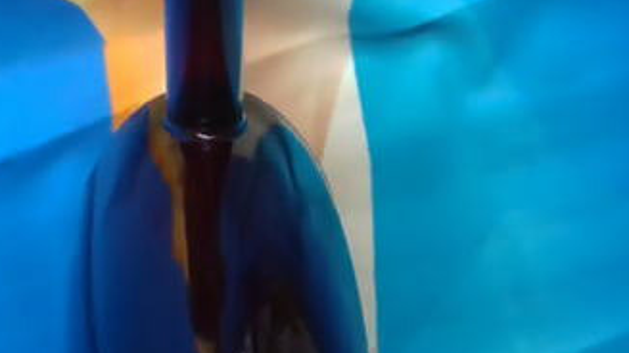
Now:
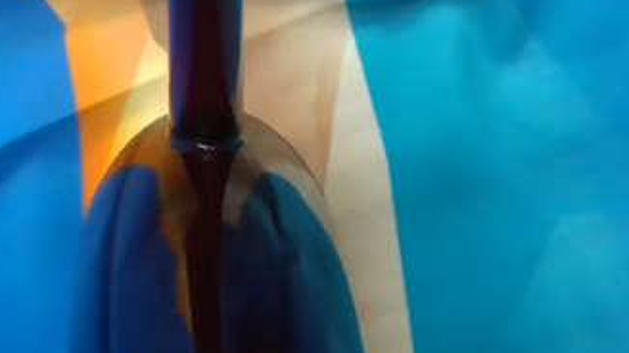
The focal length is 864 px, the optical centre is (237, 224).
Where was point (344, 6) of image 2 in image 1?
[347, 36]
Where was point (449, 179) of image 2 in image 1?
[419, 180]
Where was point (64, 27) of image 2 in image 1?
[103, 41]
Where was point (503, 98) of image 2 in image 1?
[470, 117]
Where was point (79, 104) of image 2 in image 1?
[114, 107]
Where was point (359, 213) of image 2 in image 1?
[343, 206]
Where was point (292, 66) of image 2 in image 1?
[298, 83]
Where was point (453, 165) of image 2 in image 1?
[423, 169]
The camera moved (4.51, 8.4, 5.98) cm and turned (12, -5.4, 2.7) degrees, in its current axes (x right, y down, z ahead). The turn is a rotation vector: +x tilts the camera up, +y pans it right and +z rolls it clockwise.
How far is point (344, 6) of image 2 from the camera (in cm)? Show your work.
Same point in image 1: (347, 36)
Lens distortion: small
Corrected for the turn = (347, 36) rotated by (-12, 5.4, -2.7) degrees = (423, 212)
Shift in y = 212 - 6 = 206 px
Pixels from centre = 212 - 224 = -12 px
Depth = (focal length * move down - pixels from centre * move ahead) / shift = (864 * 8.4 - (-12) * 5.98) / 206 = (7257.6 - (-71.76)) / 206 = 7329.36 / 206 = 35.6 cm
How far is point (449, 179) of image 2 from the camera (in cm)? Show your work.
Same point in image 1: (419, 180)
Lens distortion: small
Corrected for the turn = (419, 180) rotated by (-12, 5.4, -2.7) degrees = (511, 353)
Shift in y = 353 - 179 = 174 px
Pixels from centre = 353 - 224 = 129 px
Depth = (focal length * move down - pixels from centre * move ahead) / shift = (864 * 8.4 - 129 * 5.98) / 174 = (7257.6 - 771.42) / 174 = 6486.18 / 174 = 37.3 cm
